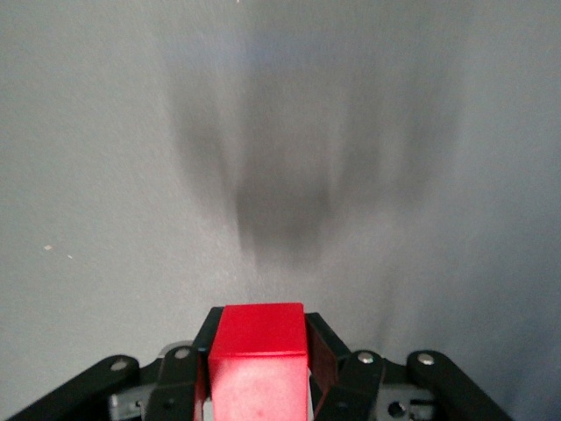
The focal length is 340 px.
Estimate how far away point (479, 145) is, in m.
0.180
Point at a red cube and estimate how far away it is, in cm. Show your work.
Position in the image: (258, 356)
Endpoints: (209, 361), (308, 361)
Apparent span = 308 - 209 = 99 px
Real span ≈ 3.4 cm
Distance from the camera = focal length · real span / apparent span = 340 · 3.4 / 99 = 11.7 cm
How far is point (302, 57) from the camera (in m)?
0.162
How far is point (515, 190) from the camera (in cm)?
18.9
